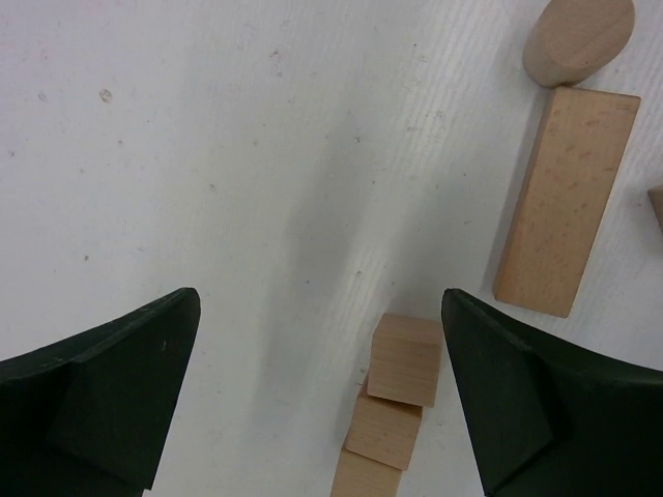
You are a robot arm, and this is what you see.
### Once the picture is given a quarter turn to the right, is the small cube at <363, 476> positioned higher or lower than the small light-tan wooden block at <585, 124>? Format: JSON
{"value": "higher"}

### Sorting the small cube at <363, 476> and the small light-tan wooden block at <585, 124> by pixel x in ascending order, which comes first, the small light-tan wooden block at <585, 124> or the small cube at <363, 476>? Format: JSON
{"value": "the small cube"}

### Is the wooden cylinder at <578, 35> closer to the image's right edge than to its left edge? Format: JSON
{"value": "yes"}

